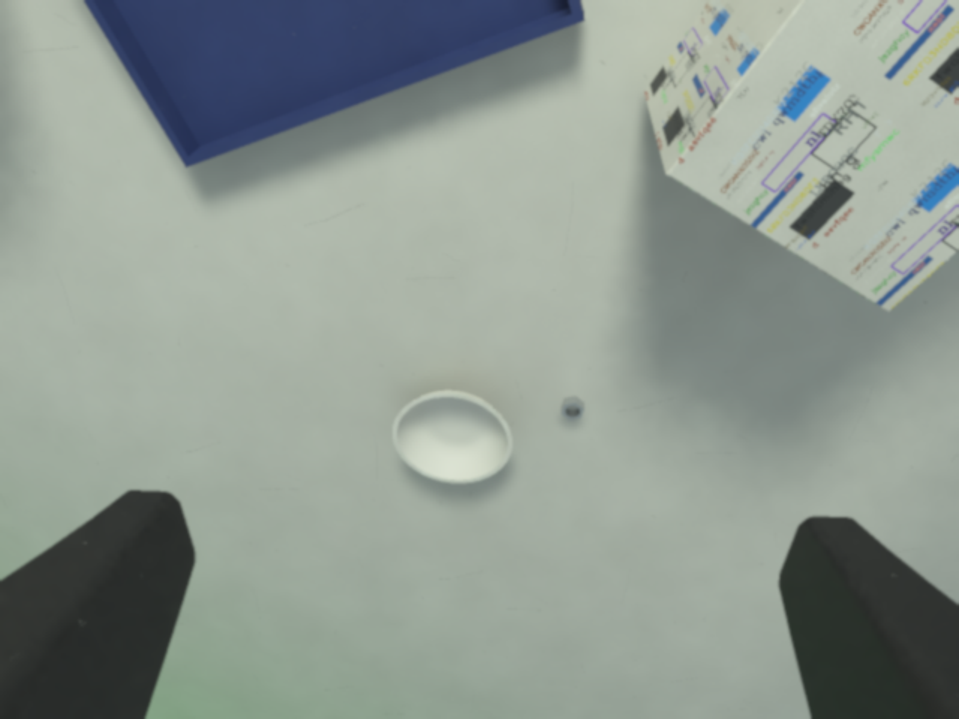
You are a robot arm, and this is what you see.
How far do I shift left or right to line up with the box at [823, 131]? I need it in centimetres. right 10.9 centimeters
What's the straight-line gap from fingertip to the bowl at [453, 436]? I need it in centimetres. 38.3 centimeters
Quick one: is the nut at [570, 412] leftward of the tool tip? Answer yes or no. no
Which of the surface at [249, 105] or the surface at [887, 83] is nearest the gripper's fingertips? the surface at [887, 83]
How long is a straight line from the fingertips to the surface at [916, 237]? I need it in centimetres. 24.2 centimeters
